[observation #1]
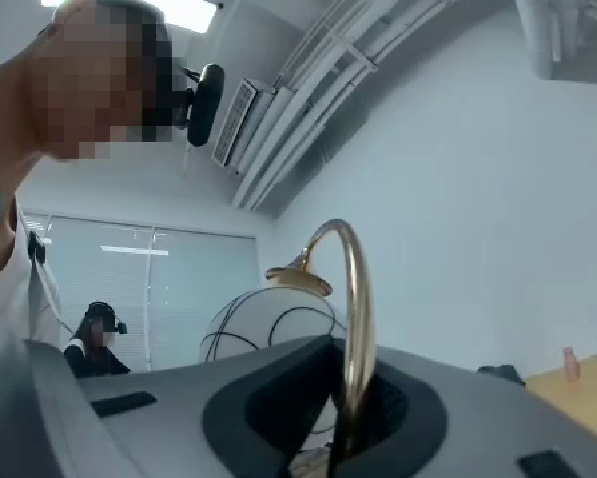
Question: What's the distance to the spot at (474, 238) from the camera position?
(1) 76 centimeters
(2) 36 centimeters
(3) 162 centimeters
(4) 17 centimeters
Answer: (1) 76 centimeters

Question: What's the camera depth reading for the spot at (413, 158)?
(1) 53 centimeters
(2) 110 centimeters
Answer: (2) 110 centimeters

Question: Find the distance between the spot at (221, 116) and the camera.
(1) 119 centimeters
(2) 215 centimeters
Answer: (2) 215 centimeters

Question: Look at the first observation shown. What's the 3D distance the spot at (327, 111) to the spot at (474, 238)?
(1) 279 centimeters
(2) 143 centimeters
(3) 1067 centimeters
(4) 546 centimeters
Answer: (2) 143 centimeters

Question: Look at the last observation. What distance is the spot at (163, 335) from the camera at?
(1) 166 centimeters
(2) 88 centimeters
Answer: (1) 166 centimeters

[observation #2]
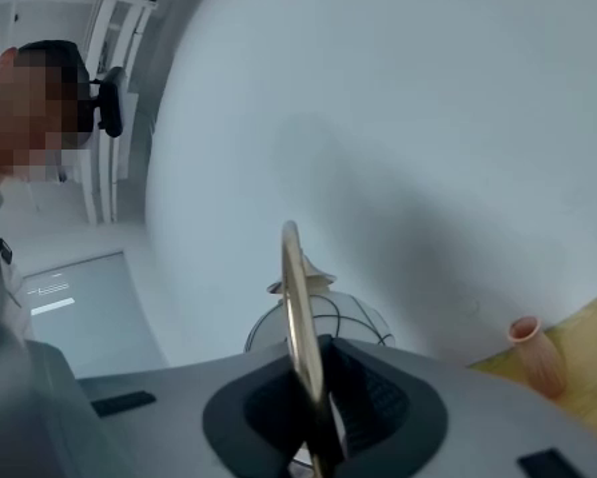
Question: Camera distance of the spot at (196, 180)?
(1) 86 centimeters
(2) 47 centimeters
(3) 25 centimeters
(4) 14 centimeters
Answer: (1) 86 centimeters

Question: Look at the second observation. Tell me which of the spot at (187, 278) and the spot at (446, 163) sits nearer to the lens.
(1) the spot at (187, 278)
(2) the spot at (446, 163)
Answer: (2) the spot at (446, 163)

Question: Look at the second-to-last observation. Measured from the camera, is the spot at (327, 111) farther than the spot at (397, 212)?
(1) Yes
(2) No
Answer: (1) Yes

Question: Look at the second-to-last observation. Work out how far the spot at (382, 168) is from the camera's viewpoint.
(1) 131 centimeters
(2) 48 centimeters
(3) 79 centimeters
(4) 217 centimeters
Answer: (1) 131 centimeters

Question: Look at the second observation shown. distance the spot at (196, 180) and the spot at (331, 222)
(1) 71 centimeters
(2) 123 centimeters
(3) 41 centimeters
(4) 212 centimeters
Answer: (1) 71 centimeters

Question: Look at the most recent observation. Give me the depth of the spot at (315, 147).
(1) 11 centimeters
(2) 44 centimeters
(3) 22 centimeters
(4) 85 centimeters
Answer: (2) 44 centimeters

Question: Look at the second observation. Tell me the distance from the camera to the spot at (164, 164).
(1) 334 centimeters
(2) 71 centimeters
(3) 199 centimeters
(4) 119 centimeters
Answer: (4) 119 centimeters

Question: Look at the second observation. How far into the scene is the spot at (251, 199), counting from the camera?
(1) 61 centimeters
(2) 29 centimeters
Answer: (1) 61 centimeters

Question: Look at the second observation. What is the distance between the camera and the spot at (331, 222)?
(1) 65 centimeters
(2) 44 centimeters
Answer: (2) 44 centimeters

